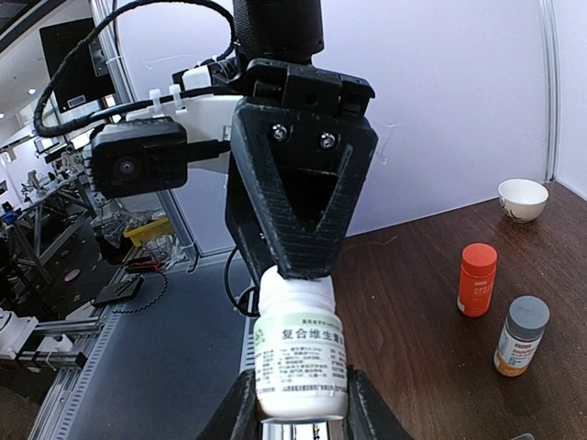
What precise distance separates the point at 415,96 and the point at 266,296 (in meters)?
0.644

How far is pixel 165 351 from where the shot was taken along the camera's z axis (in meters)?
0.508

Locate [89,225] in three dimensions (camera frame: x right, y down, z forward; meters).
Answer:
(-2.900, 0.102, 3.662)

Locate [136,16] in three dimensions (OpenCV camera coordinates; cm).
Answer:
(-34.1, -42.3, 49.9)

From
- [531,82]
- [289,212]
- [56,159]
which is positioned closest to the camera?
[289,212]

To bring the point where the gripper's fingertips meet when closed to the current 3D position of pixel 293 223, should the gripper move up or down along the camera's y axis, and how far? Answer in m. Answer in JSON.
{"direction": "up", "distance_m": 0.053}

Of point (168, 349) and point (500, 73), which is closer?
point (168, 349)

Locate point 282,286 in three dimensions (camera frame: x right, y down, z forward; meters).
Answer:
(-0.005, 0.022, 0.097)

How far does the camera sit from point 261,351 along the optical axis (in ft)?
0.273

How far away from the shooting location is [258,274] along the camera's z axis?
128mm

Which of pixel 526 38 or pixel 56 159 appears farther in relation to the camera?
pixel 56 159

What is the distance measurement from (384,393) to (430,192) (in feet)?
1.675

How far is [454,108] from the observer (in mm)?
621

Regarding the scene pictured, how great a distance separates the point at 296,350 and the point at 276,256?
3.1 centimetres

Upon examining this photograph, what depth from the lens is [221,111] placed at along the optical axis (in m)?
0.155

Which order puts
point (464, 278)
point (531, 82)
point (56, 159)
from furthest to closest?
point (56, 159), point (531, 82), point (464, 278)

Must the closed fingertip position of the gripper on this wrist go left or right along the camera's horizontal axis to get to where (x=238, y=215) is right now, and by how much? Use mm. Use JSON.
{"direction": "left", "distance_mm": 32}

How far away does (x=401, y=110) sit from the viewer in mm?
625

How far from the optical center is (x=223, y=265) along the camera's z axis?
718 millimetres

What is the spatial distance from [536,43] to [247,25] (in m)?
0.795

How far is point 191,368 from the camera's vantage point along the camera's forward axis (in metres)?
0.465

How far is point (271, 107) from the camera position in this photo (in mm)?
126

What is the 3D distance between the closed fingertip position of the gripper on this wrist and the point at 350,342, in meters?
0.389

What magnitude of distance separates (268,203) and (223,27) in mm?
585

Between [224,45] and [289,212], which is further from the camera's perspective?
[224,45]

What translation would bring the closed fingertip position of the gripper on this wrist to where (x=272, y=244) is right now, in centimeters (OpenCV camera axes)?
(-1.0, -4.6, 0.8)

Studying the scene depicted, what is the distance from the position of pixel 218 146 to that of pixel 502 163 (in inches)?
30.84
